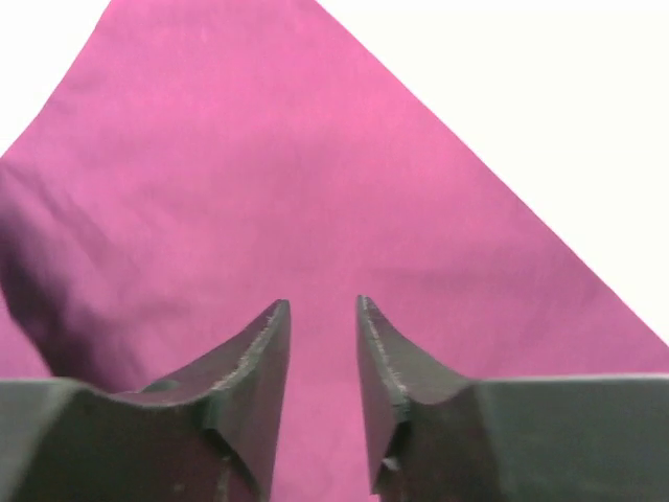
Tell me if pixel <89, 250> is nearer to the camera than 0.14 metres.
No
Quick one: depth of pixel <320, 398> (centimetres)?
23.7
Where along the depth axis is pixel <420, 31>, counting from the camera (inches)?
8.0
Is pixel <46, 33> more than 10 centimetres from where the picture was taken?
Yes
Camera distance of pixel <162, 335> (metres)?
0.256
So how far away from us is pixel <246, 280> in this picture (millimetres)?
239
